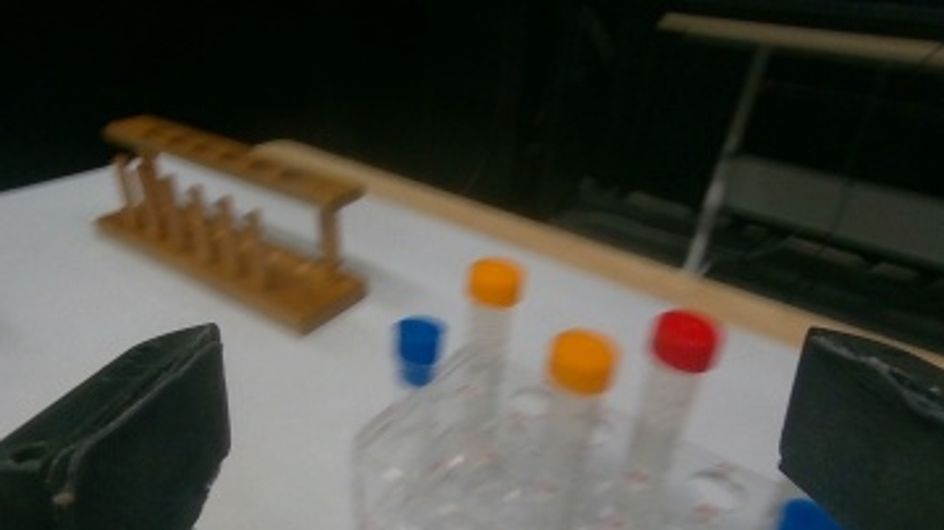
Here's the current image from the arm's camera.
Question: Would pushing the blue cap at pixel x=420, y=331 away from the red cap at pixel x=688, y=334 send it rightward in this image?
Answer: no

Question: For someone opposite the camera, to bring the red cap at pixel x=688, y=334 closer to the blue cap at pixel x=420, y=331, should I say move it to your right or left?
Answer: right

